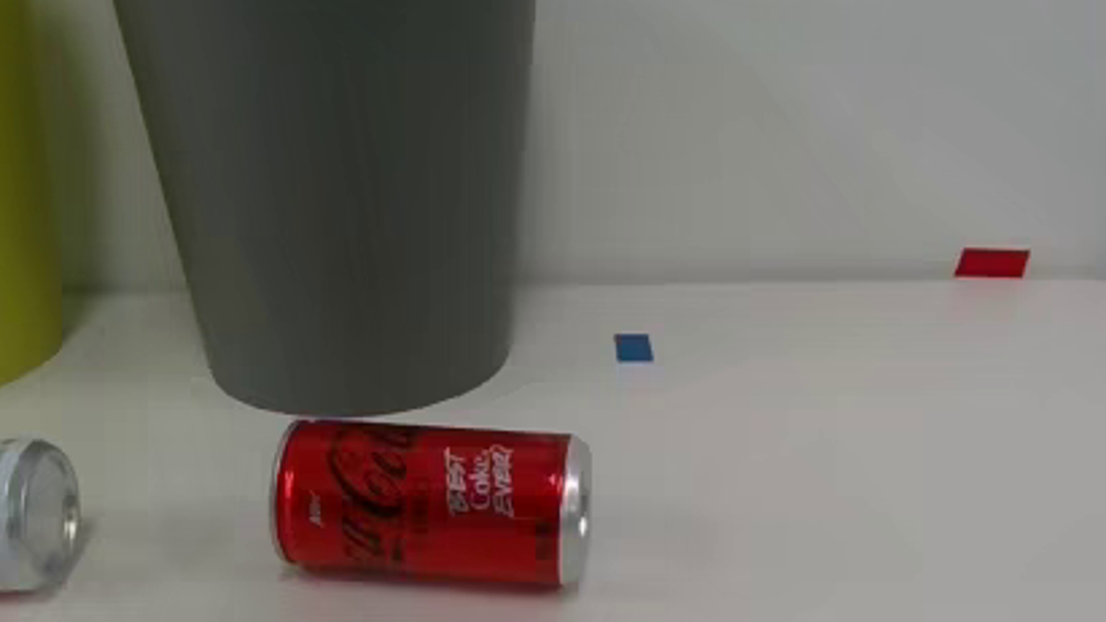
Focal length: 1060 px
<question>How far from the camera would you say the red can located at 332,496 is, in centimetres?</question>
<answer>35.4 centimetres</answer>
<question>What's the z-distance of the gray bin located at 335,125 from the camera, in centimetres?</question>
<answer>42.5 centimetres</answer>
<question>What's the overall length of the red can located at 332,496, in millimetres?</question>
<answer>106 millimetres</answer>
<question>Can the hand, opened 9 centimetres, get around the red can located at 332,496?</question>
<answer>yes</answer>
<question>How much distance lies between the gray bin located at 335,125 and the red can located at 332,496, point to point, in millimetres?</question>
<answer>161 millimetres</answer>
